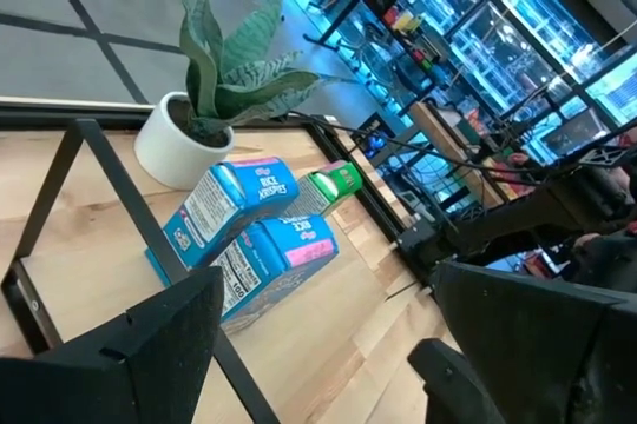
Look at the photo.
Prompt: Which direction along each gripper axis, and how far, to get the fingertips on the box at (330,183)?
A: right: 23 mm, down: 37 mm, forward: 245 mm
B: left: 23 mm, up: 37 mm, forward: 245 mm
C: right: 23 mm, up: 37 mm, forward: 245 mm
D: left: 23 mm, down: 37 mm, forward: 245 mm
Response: A

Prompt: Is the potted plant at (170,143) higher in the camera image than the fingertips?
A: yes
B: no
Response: A

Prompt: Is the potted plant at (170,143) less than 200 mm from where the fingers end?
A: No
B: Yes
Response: A

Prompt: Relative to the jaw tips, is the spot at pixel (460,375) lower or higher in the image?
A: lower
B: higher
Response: A

